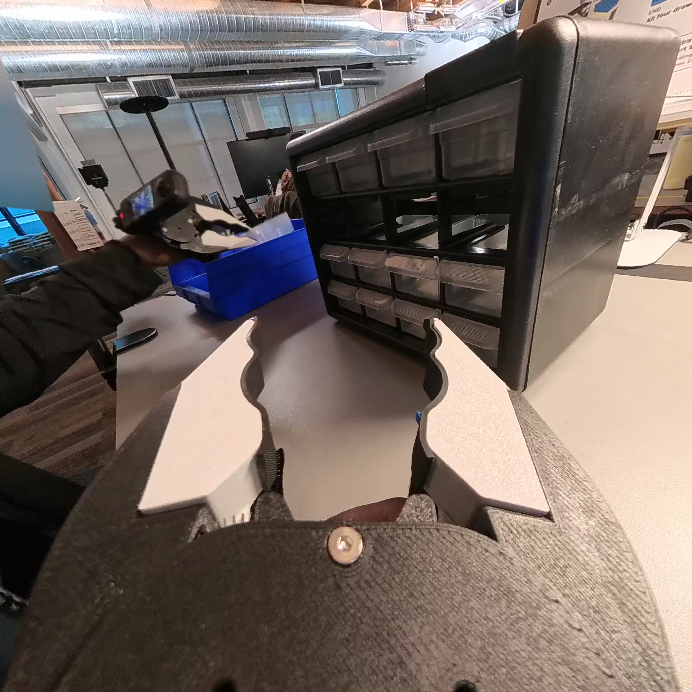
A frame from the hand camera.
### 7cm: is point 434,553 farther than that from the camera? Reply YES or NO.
NO

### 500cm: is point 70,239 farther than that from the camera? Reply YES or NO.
NO

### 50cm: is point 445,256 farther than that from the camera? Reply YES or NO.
NO

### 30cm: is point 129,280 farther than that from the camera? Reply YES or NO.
YES

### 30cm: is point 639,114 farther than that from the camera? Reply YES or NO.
NO

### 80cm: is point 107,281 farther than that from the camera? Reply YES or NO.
NO

